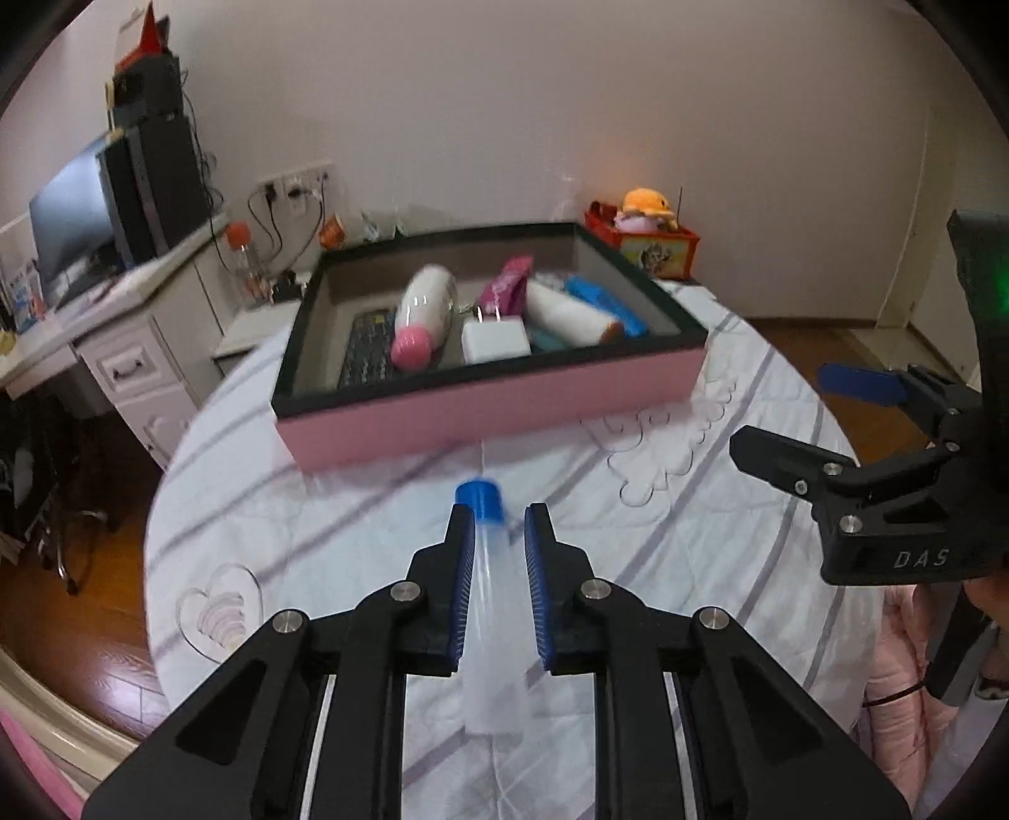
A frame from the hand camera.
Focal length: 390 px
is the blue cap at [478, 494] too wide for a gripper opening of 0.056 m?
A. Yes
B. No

B. No

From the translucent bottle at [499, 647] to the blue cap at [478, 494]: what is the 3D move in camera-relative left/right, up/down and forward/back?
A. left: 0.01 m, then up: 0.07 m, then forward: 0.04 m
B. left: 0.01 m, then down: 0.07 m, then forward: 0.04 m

A. left: 0.01 m, then up: 0.07 m, then forward: 0.04 m

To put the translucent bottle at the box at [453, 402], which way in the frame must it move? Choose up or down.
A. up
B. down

A. up

